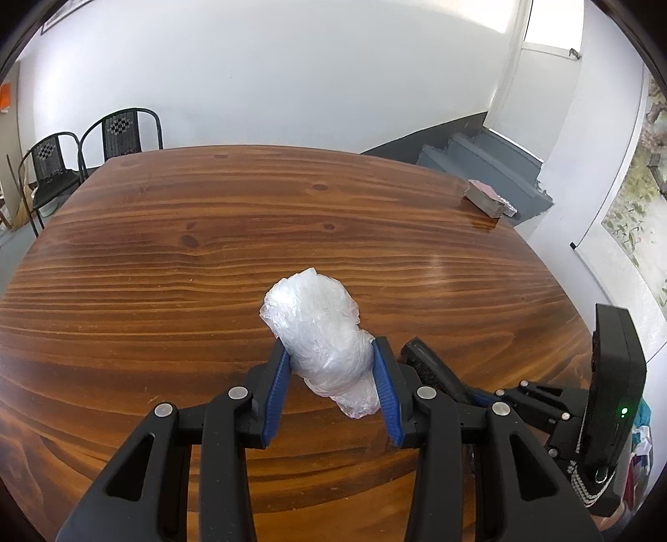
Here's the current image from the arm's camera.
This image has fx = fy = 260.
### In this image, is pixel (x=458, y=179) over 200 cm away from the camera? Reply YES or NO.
NO

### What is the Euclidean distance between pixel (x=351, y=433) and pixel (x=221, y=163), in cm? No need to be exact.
47 cm

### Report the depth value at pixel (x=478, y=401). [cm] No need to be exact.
15 cm

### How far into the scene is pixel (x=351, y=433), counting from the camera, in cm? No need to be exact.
16 cm

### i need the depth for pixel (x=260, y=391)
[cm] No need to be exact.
8 cm

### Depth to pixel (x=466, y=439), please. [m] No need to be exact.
0.06 m

